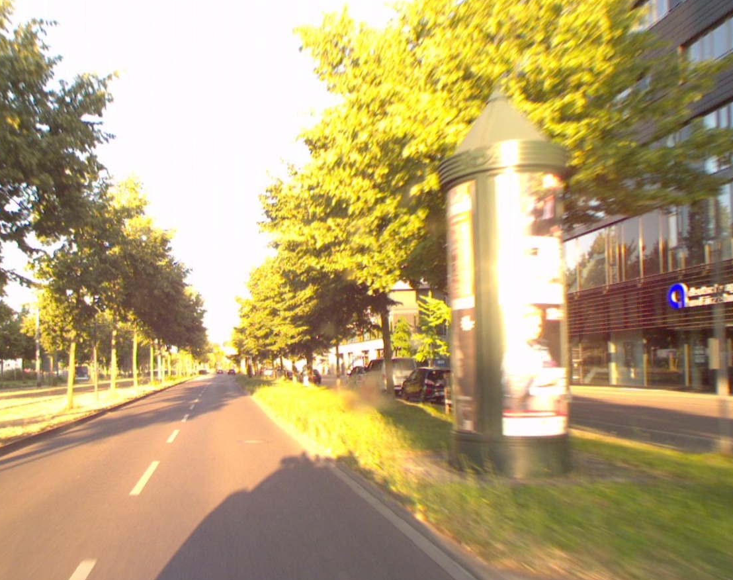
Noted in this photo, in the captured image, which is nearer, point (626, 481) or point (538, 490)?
point (538, 490)

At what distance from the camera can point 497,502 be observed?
6.73 m

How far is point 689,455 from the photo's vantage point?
1073 centimetres

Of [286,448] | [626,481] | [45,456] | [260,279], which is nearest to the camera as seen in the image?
[626,481]

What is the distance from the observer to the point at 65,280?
810 inches

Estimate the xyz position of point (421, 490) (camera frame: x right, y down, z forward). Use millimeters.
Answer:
(570, 2247, 7482)

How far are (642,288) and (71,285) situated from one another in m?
25.7

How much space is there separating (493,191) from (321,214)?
5.99 m

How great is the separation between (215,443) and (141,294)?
22.3 m

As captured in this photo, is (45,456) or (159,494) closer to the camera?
(159,494)

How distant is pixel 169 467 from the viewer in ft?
31.3

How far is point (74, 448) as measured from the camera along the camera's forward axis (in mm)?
11679

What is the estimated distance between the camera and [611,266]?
3597 cm

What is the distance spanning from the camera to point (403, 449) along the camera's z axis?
11.4m

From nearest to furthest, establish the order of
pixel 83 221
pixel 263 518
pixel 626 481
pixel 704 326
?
pixel 263 518
pixel 626 481
pixel 83 221
pixel 704 326

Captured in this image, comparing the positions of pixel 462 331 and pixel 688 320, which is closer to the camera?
pixel 462 331

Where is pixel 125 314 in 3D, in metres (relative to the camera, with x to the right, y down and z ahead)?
(-13.33, 1.19, 33.57)

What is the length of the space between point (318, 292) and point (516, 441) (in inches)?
694

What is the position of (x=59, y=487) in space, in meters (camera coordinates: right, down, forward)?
(-3.98, 2.52, 7.51)

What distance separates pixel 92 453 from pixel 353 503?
6397 millimetres

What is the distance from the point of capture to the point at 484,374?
8858mm

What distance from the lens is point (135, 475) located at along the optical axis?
28.6 feet

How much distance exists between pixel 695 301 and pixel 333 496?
25.4m
